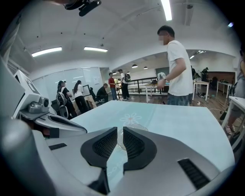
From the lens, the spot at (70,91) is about 235 cm away.
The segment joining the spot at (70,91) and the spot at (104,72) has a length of 252 cm.
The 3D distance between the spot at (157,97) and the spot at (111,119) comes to 263 cm.
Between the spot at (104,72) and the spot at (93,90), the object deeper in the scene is the spot at (104,72).
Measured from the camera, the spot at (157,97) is 244 cm away.
